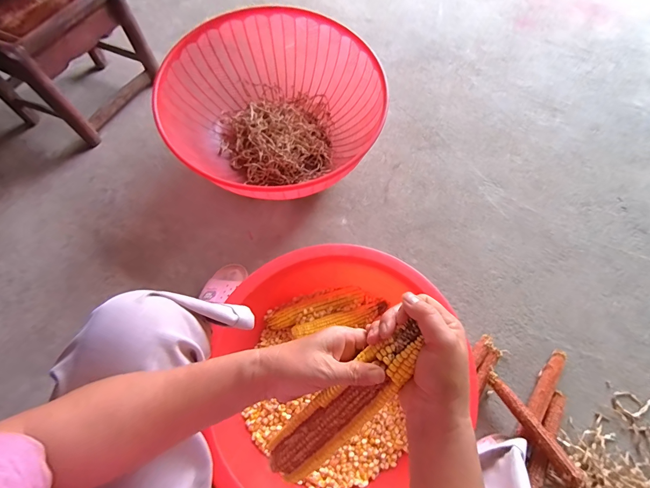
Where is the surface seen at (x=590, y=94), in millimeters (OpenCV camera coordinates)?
(985, -552, 1134)

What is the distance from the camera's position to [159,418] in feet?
0.950

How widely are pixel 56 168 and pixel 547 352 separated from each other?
143.3 centimetres

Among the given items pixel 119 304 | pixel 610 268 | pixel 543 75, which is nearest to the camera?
pixel 119 304

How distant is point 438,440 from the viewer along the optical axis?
0.844 ft

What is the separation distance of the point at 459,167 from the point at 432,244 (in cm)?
29.8

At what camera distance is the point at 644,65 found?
1205 millimetres

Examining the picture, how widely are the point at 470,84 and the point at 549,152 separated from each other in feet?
1.286

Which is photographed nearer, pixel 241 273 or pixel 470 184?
pixel 241 273

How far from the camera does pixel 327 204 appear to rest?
3.138ft

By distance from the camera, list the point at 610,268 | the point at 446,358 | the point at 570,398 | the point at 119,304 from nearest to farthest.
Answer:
the point at 446,358, the point at 119,304, the point at 570,398, the point at 610,268

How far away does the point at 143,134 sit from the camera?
107.7 cm

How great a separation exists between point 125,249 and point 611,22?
2.108 m

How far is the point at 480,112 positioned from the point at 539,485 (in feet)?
3.572

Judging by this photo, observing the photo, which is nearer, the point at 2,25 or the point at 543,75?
the point at 2,25

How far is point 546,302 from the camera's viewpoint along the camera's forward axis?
80.2cm

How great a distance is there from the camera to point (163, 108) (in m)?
0.895

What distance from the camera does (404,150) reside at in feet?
3.434

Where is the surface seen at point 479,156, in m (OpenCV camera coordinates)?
(0.512, -0.287, 1.032)

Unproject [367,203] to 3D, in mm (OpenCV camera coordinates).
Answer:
(132, -121, 961)

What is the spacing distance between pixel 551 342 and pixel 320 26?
106.4 cm

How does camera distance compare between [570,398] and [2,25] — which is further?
[2,25]

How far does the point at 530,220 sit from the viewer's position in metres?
0.917
